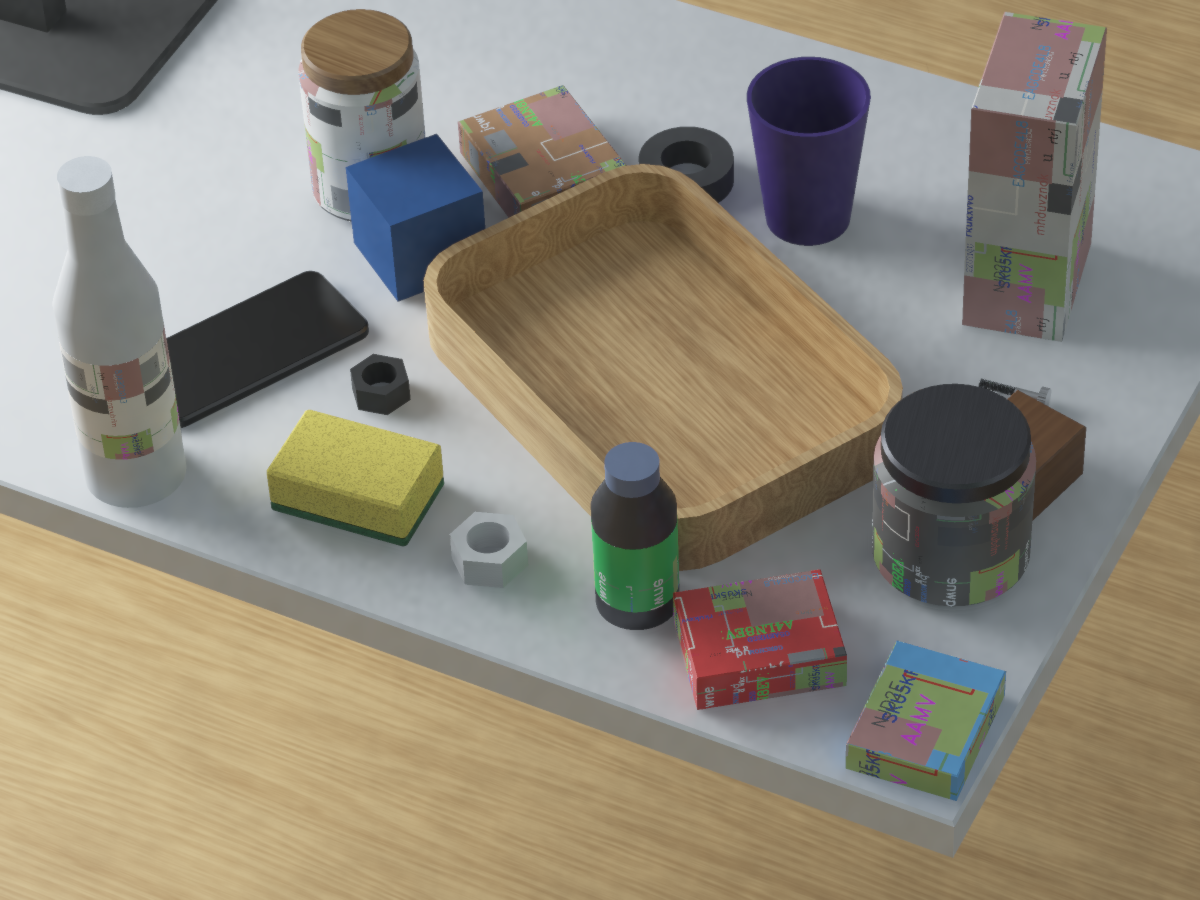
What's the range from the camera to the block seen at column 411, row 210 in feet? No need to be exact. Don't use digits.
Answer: Eight feet.
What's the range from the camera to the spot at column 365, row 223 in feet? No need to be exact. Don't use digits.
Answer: Eight feet.
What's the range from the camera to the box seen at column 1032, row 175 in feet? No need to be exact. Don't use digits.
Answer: Seven feet.
